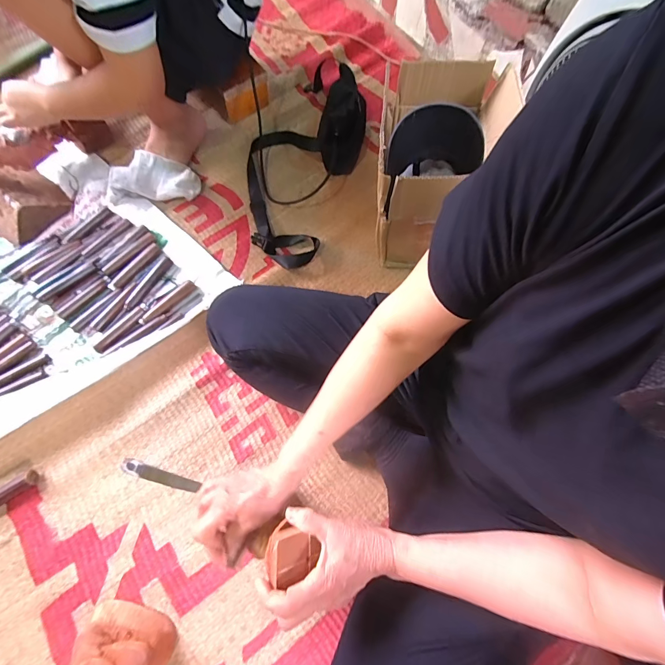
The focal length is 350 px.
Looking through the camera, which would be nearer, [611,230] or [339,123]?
[611,230]

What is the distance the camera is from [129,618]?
0.475 metres

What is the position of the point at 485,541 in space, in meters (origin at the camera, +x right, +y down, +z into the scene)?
(0.160, 0.219, 0.368)

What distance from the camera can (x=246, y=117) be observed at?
0.763 m

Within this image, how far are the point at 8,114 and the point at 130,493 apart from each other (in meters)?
0.648

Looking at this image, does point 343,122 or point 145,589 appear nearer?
point 145,589

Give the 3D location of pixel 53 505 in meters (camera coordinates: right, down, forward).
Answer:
(-0.422, 0.262, 0.532)

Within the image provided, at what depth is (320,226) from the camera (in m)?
0.699

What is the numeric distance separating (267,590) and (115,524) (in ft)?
1.070

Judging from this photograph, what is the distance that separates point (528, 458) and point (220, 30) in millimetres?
773

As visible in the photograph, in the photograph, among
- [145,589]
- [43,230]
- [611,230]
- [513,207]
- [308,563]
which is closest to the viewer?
[611,230]

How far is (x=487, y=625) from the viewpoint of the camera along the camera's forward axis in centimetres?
37.5

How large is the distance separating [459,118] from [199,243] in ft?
1.600

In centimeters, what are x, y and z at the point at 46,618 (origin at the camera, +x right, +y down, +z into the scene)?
(-39.6, 39.6, 48.8)

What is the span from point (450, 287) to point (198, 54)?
66.3cm

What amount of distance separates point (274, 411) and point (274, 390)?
0.305ft

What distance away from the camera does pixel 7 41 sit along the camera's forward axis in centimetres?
83.5

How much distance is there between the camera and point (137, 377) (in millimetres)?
595

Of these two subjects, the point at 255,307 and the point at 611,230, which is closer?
the point at 611,230

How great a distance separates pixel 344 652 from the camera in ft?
1.290

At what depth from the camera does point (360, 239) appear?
27.37 inches

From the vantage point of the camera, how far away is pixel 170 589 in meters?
0.500

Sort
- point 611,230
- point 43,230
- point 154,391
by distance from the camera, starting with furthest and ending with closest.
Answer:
point 43,230, point 154,391, point 611,230
